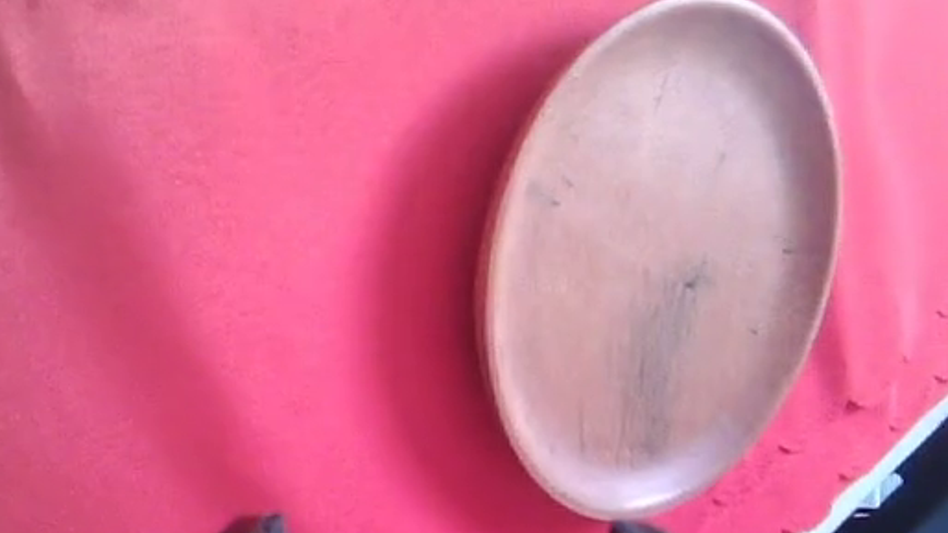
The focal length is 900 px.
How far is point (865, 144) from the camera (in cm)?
32.9
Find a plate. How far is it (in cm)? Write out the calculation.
Position in the image: (666, 246)
Edges: (575, 510), (745, 1)
Apparent size = sqrt((745 - 575)^2 + (510 - 1)^2) = 537 px
Physical size: about 14.8 cm
Depth = focal length * physical size / apparent size = 900 * 14.8 / 537 = 24.8 cm
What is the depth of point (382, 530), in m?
0.235
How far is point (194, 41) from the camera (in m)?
0.179
